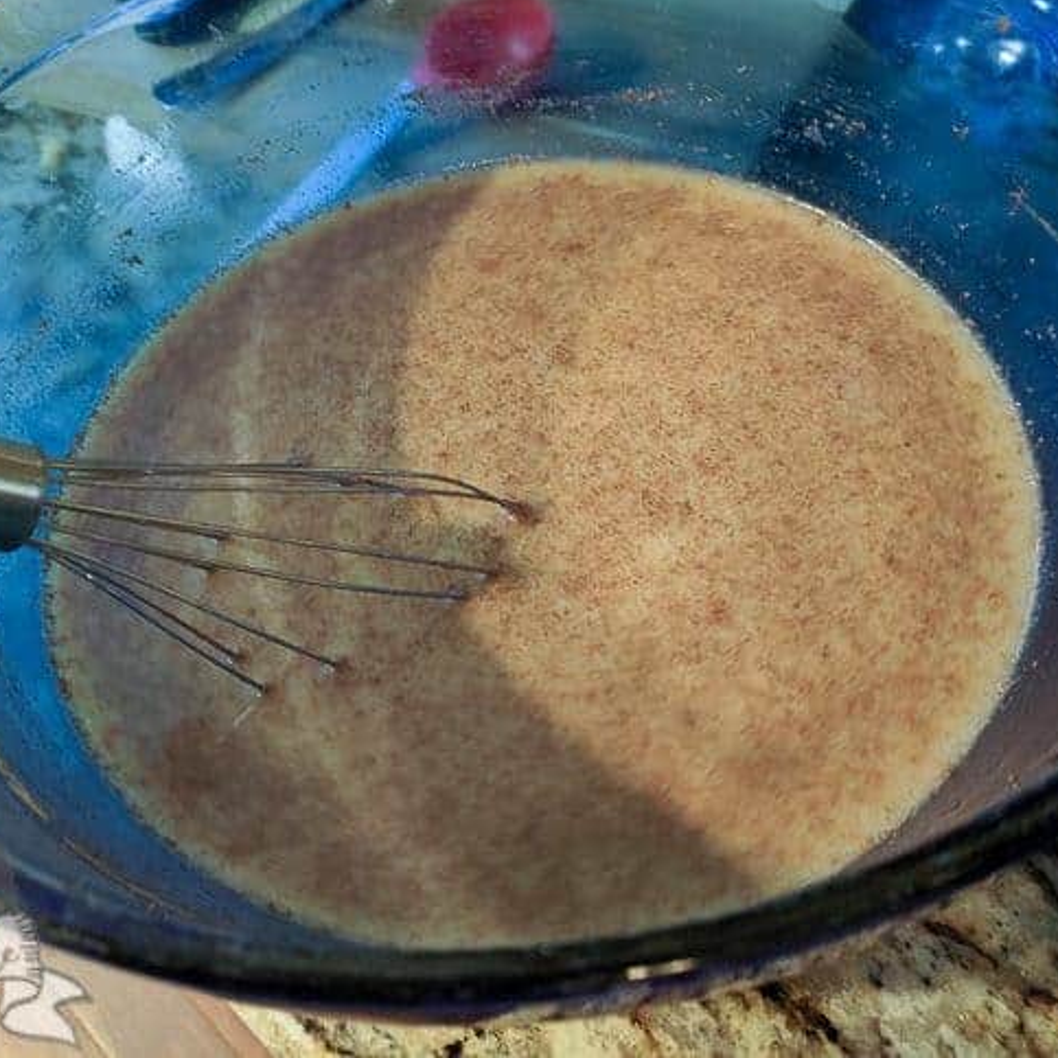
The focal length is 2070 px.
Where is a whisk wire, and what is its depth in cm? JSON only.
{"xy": [255, 535], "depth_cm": 35.3}
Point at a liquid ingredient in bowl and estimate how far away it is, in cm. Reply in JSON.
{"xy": [636, 592], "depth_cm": 38.3}
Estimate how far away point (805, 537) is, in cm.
38.9
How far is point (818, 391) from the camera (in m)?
0.414
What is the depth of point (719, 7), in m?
0.438
